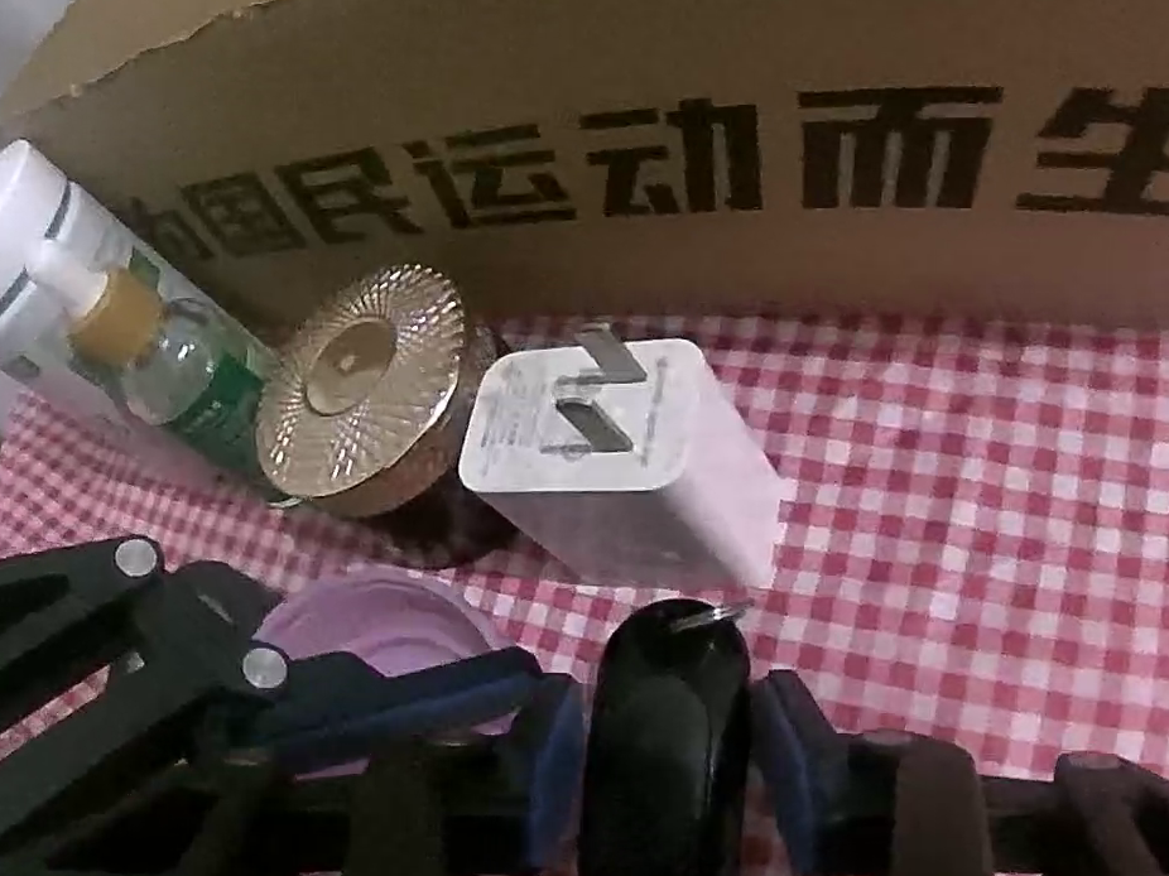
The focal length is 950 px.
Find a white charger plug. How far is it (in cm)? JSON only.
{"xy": [615, 480], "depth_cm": 15.0}
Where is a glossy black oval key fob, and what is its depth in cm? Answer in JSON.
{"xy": [664, 776], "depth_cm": 12.2}
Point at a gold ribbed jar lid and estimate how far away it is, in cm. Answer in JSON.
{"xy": [362, 385], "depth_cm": 18.5}
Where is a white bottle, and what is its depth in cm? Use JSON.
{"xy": [52, 275], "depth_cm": 17.5}
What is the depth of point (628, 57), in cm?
14.0
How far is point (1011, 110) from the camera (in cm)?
13.1
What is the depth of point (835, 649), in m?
0.17
